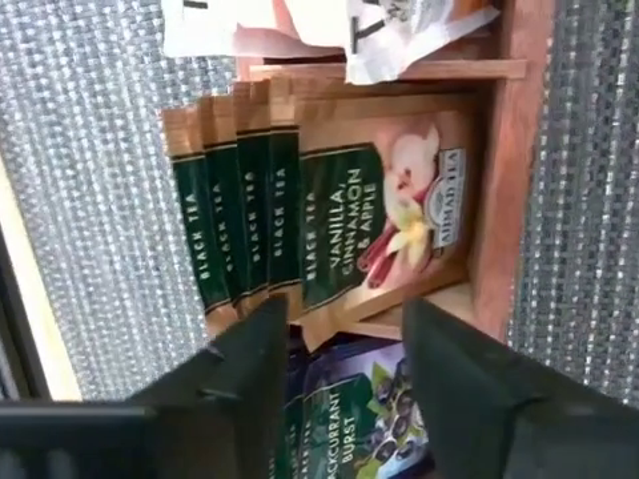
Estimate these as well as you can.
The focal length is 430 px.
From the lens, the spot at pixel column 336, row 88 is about 0.106 m away.
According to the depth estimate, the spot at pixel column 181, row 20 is 0.099 m from the camera.
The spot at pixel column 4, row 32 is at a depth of 0.191 m.
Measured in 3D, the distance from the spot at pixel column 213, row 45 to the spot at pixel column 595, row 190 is 0.132 m.
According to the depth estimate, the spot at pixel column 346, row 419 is 0.138 m from the camera.
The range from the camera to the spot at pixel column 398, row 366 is 0.140 m.
